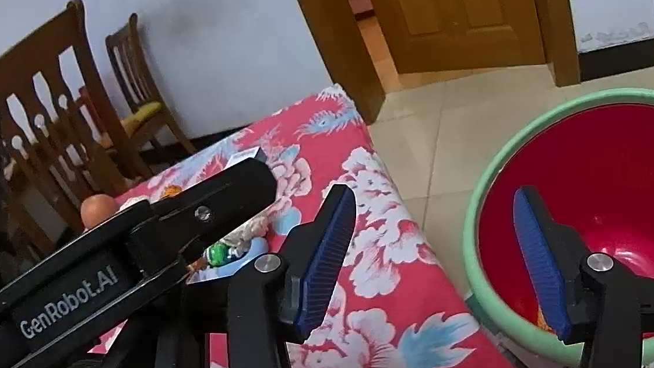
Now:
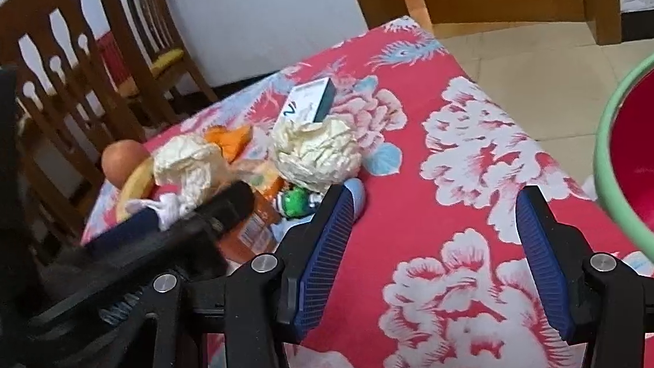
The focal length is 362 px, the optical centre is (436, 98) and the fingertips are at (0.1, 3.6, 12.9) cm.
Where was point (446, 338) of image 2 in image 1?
[304, 365]
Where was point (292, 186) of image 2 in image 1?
[216, 241]
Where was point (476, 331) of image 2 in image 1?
[325, 362]
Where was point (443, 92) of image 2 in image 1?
[344, 162]
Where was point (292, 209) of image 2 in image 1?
[216, 259]
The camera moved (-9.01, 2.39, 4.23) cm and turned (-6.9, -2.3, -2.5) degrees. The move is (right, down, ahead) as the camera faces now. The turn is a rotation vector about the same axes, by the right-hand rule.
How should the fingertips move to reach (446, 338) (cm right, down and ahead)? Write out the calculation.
Match in image 1: (304, 365)
Lens distortion: too large to triangulate
Depth ≈ 15.5 cm
Right of the camera ≈ 0.5 cm
Down from the camera ≈ 12.2 cm
Offset = (right, down, depth) - fingertips = (0.5, 12.2, 15.5) - (0.1, 3.6, 12.9) = (0.4, 8.6, 2.6) cm
Between the fingers? no
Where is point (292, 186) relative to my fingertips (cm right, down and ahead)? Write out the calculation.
Match in image 1: (216, 241)
Lens distortion: too large to triangulate
Depth ≈ 27.2 cm
Right of the camera ≈ -11.8 cm
Down from the camera ≈ 7.1 cm
Offset = (right, down, depth) - fingertips = (-11.8, 7.1, 27.2) - (0.1, 3.6, 12.9) = (-11.9, 3.5, 14.3) cm
Between the fingers? no
